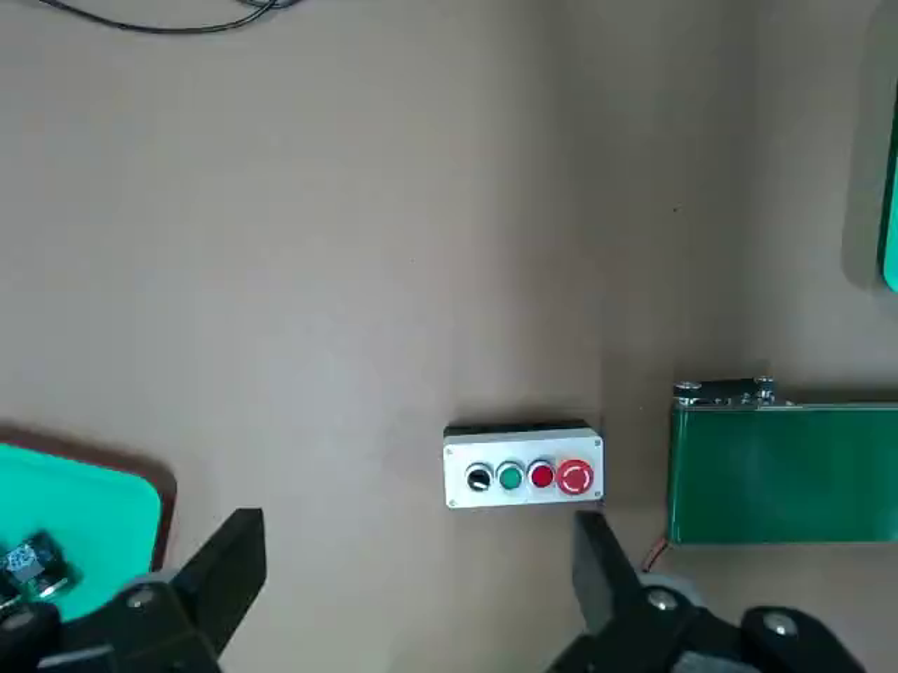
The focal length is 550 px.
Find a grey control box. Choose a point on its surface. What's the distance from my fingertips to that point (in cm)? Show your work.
Where the fingertips would meet: pixel (422, 520), depth ≈ 15.6 cm
Grey control box: pixel (522, 463), depth ≈ 57.7 cm
Forward = object depth − fingertip depth = 57.7 − 15.6 = 42.1 cm
Right of the fingertips ≈ 8.4 cm
Down from the fingertips ≈ 7.6 cm
Straight-line distance = √(forward² + right² + down²) = √(42.1² + 8.4² + 7.6²) = 43.6 cm
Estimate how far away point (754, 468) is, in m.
0.59
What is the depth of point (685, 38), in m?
0.59
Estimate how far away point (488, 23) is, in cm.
58.2
